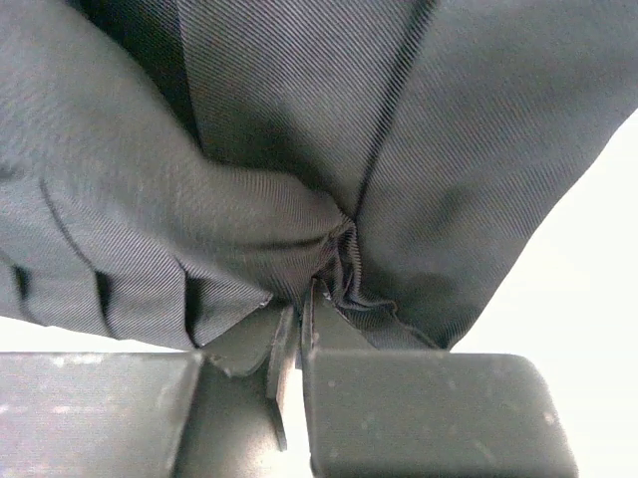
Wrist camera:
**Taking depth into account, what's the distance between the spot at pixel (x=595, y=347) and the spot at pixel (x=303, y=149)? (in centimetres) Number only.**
14.8

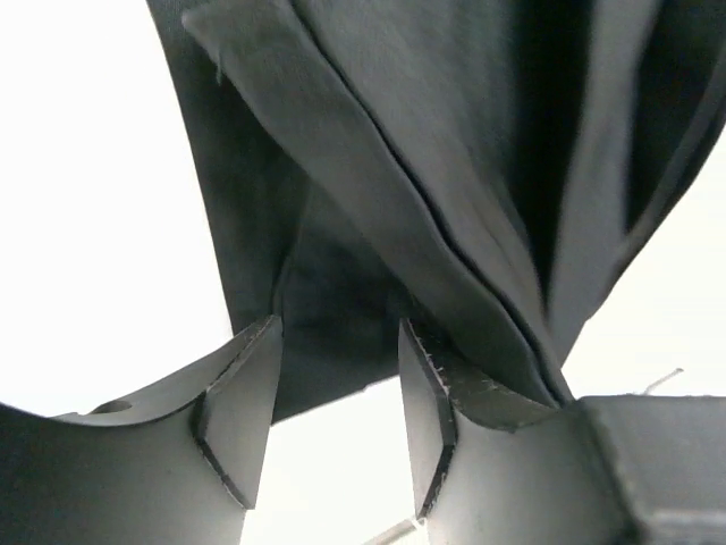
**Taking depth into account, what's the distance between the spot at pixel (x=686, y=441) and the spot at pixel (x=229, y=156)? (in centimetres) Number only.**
13.5

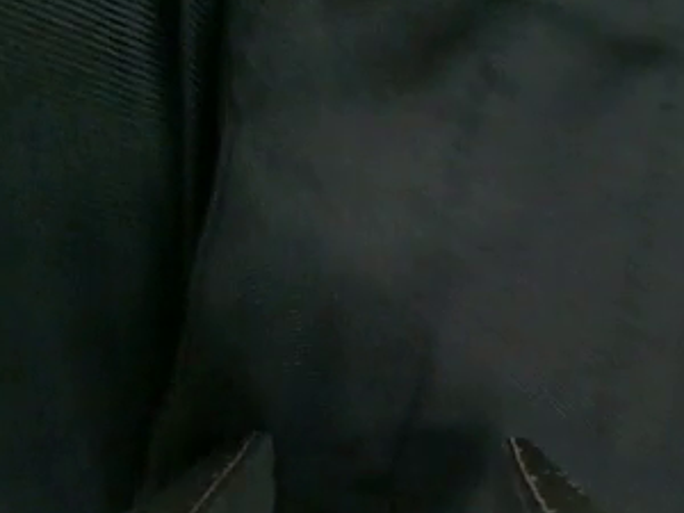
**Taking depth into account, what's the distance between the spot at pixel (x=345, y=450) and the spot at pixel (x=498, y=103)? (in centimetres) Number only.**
6.8

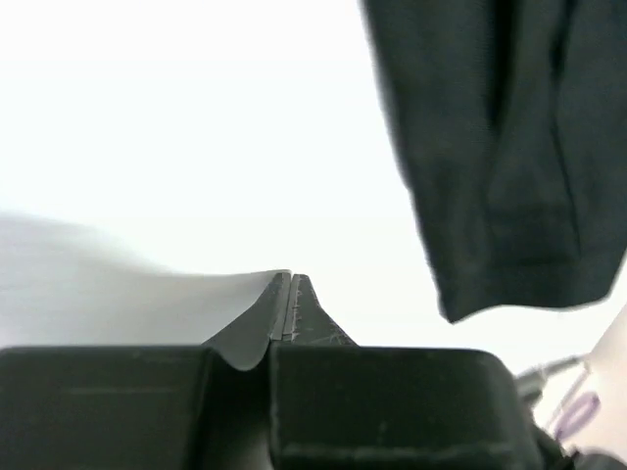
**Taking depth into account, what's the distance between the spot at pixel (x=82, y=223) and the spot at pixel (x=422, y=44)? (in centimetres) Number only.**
12.0

